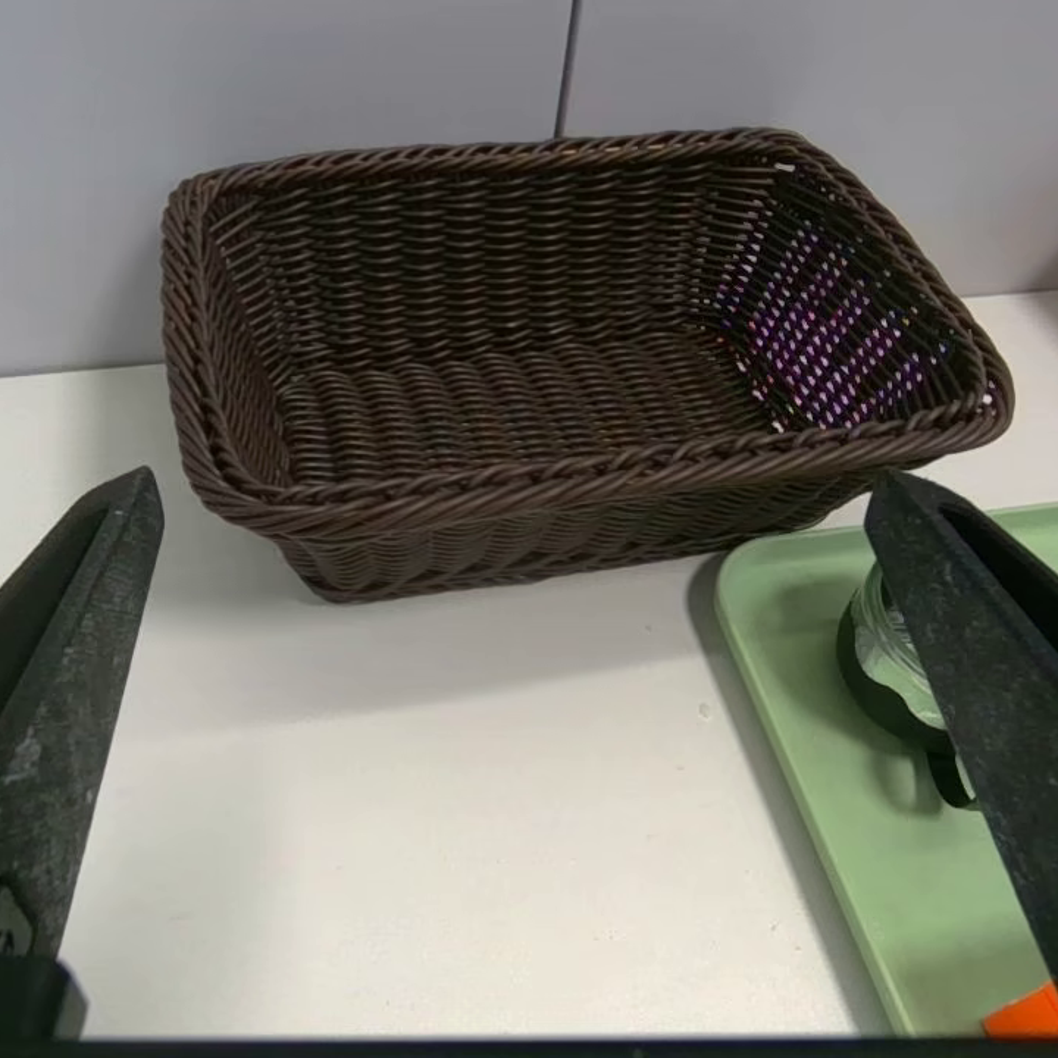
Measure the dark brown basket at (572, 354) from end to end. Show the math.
Physical span ≈ 29.7 cm
Edges: (172, 398), (957, 300)
Span in pixels = sqrt((957 - 172)^2 + (398 - 300)^2) = 791 px
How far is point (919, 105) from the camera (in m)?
0.44
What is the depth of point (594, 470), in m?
0.31
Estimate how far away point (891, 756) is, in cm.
34.7
